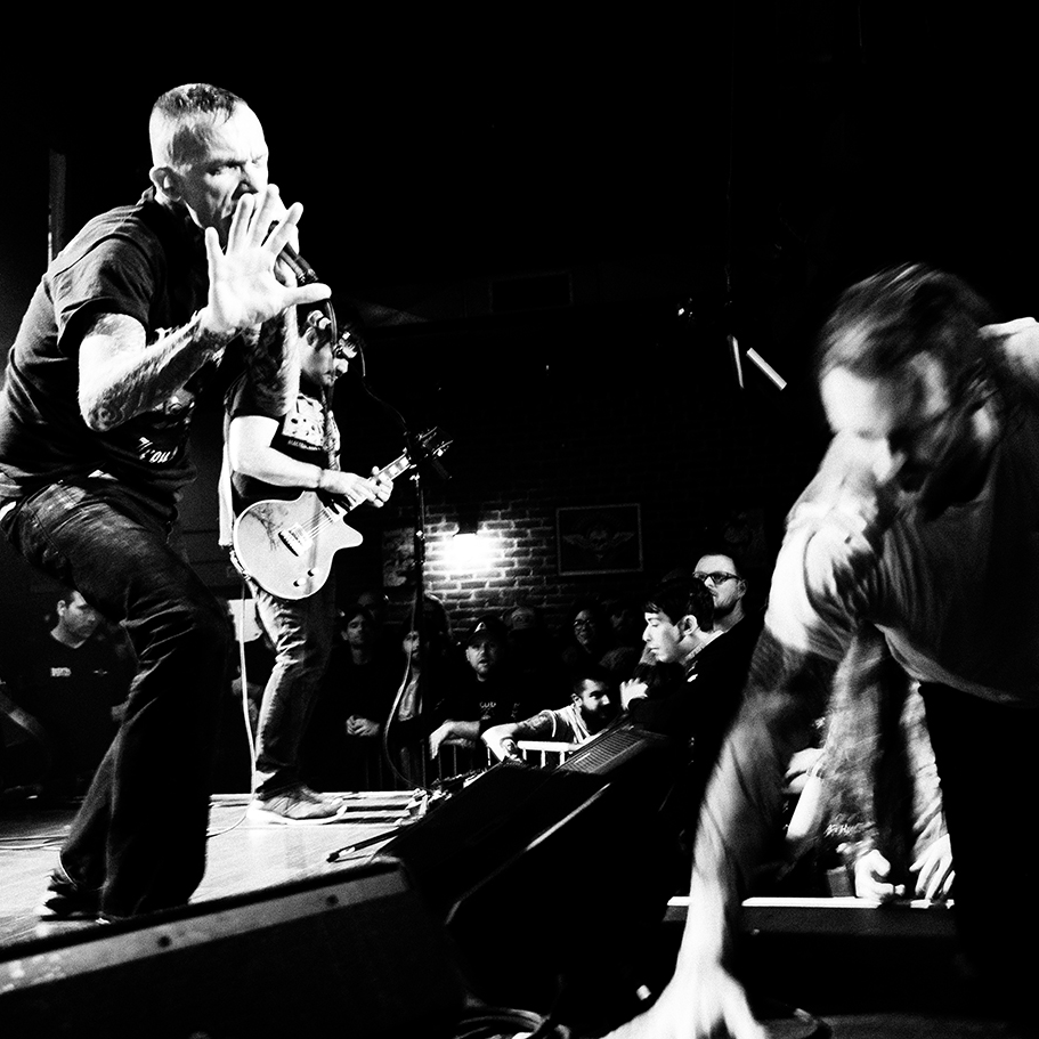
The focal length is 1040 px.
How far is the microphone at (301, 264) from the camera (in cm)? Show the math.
Edges: (286, 244), (318, 282)
Real size across the view ≈ 12.2 cm
Size in pixels = sqrt((318 - 286)^2 + (282 - 244)^2) = 50 px
Distance = focal length * real size / size in pixels = 1040 * 12.2 / 50 = 253.8 cm
